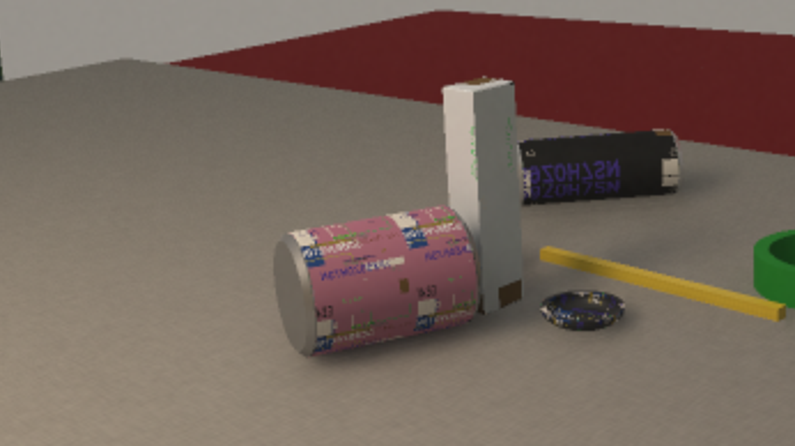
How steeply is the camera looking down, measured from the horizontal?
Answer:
17°
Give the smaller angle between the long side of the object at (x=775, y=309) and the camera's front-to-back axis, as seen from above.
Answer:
42°
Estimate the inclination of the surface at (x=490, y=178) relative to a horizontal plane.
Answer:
90°
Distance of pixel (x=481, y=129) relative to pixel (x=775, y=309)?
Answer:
206 mm
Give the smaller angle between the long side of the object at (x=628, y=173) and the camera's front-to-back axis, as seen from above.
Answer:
88°
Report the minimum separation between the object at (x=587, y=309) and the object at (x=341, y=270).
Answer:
40 mm
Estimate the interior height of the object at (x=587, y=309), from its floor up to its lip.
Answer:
8 mm
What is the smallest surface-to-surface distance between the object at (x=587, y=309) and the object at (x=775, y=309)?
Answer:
45 mm
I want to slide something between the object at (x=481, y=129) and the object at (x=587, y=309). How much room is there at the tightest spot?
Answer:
28 mm
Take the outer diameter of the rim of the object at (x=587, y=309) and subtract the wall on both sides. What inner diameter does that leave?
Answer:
45 mm
